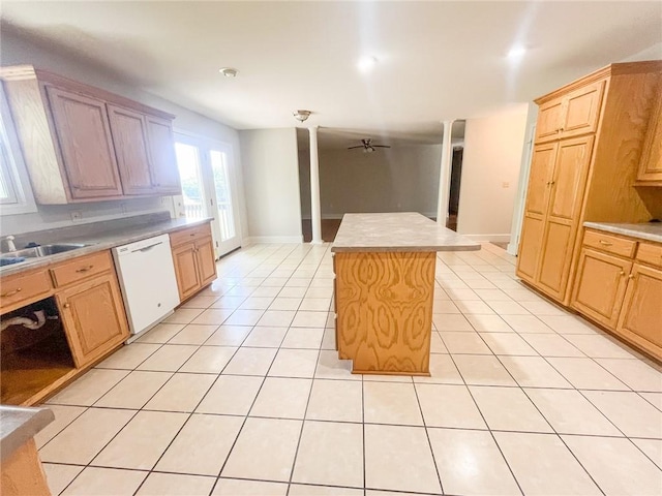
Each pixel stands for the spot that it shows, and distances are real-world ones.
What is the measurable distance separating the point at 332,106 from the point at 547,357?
3.68 m

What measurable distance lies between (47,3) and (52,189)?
114cm

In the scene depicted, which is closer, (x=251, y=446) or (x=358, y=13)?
(x=251, y=446)

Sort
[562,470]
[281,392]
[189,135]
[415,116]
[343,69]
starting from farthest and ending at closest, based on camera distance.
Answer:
[415,116] → [189,135] → [343,69] → [281,392] → [562,470]

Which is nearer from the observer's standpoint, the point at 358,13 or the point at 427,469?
the point at 427,469

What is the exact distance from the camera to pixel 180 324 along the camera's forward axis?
8.33 ft

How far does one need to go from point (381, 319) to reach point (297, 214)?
13.7 feet

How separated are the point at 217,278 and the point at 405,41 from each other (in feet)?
10.9

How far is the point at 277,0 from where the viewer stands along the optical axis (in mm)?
1630

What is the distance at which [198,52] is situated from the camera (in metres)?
2.21

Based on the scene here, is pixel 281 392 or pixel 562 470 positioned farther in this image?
pixel 281 392

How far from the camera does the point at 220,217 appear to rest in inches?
190

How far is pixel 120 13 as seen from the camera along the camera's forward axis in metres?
1.71

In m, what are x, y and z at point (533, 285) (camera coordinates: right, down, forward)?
(2.21, 0.41, 3.02)

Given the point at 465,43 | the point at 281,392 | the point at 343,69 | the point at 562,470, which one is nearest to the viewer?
the point at 562,470

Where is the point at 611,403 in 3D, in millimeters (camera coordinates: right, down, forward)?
(1595, 884, 1568)

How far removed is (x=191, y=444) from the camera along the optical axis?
4.53 feet

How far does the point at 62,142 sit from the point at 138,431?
6.58 feet

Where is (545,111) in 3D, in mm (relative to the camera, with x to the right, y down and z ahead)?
(2180, -1392, 2805)

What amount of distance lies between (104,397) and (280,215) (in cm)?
433

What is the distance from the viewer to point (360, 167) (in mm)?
8922

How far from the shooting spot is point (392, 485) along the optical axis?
118 cm

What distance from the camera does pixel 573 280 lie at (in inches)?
97.7
